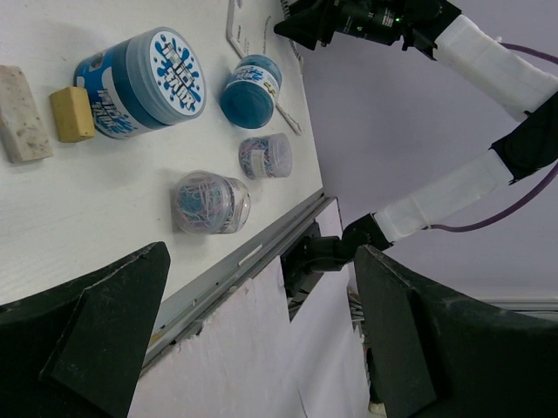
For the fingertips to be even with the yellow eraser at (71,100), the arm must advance 11 centimeters.
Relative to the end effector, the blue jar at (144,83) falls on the left.
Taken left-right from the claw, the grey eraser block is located 14 centimeters to the left.
